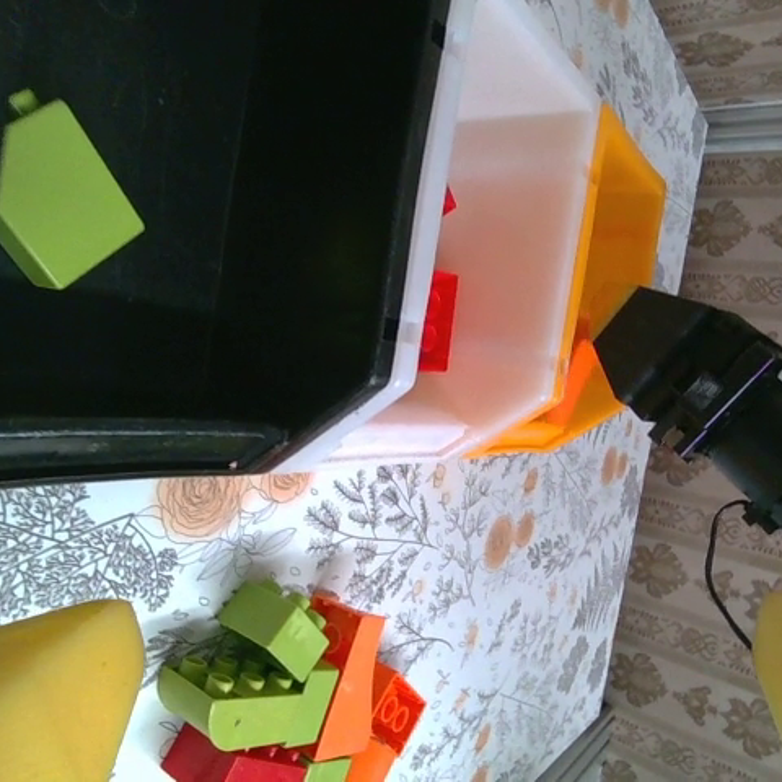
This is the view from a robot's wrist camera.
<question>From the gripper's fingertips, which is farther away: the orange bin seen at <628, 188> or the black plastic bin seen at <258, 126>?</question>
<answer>orange bin</answer>
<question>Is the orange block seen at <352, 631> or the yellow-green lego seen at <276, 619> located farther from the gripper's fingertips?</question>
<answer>orange block</answer>
